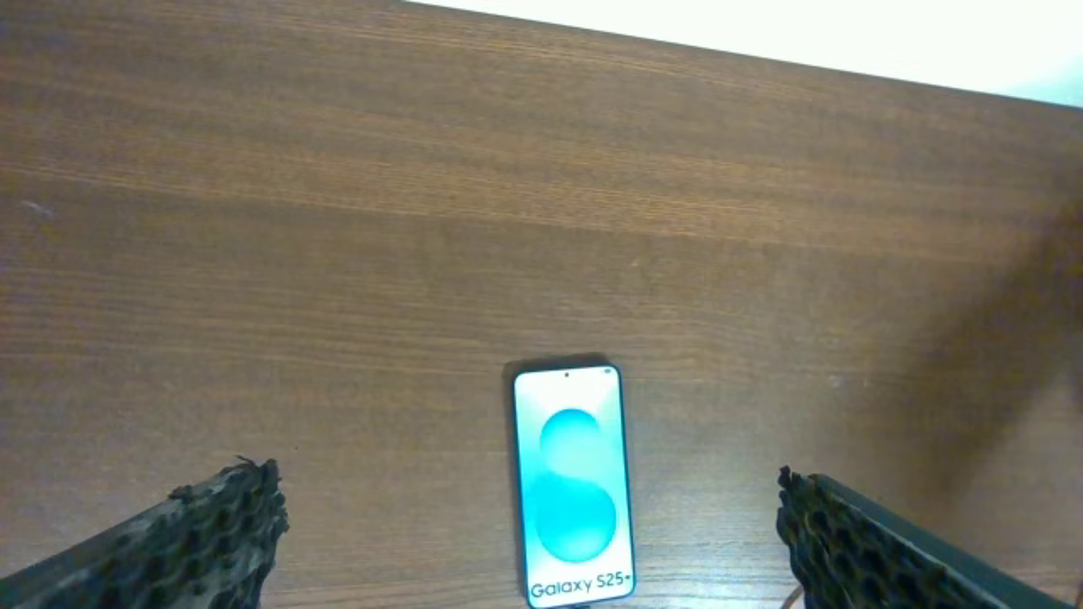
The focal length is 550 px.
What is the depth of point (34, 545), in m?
0.32
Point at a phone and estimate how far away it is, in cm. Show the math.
Location: (569, 403)
Endpoints: (520, 489), (627, 482)
Apparent span = sqrt((627 - 520)**2 + (489 - 482)**2) = 107 px
Physical span ~ 7.3 cm
Distance from the camera = focal length * physical span / apparent span = 550 * 7.3 / 107 = 37.5 cm
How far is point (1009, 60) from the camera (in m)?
0.43
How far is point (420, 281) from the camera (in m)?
0.37
